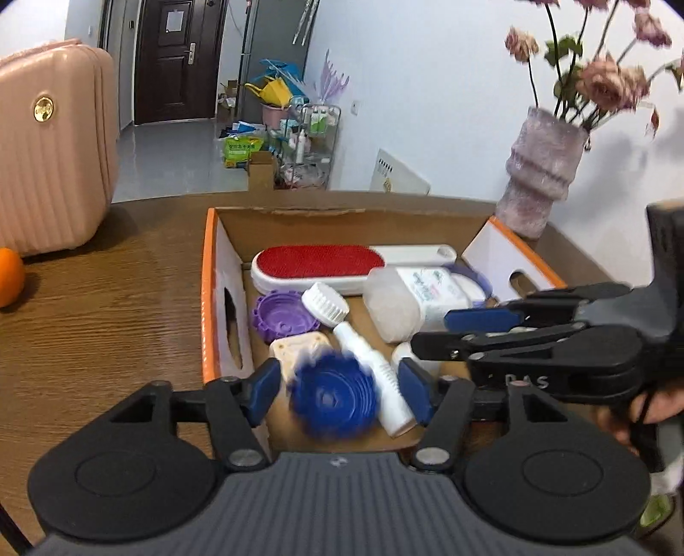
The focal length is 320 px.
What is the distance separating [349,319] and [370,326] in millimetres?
19

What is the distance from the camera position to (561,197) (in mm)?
451

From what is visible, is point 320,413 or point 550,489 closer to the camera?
point 550,489

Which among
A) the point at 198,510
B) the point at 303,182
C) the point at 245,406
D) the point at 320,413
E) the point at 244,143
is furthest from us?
the point at 244,143

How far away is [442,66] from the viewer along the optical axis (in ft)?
3.01

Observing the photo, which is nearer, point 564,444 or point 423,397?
point 564,444

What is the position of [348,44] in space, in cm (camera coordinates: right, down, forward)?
(5.1, -145.7, 153.5)

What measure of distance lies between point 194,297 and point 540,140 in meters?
0.55

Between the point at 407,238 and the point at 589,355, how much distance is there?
0.25 m

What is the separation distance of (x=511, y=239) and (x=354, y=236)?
0.19 meters

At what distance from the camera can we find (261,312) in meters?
0.24

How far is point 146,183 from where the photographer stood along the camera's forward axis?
2.01 metres

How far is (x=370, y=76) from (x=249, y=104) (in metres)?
1.45

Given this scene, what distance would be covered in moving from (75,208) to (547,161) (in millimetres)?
657

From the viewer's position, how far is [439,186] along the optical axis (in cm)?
105.3

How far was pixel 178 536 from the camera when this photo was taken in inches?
1.33

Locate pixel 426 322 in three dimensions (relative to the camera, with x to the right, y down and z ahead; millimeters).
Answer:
(68, 30, 244)

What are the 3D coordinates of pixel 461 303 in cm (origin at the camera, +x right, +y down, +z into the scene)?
(10.5, 1.5, 26.1)

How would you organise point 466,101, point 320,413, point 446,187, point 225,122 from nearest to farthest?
point 320,413
point 466,101
point 446,187
point 225,122

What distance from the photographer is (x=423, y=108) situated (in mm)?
1066

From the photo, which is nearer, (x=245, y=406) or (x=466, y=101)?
(x=245, y=406)

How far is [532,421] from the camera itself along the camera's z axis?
7.7 centimetres

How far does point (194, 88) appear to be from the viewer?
130.23 inches
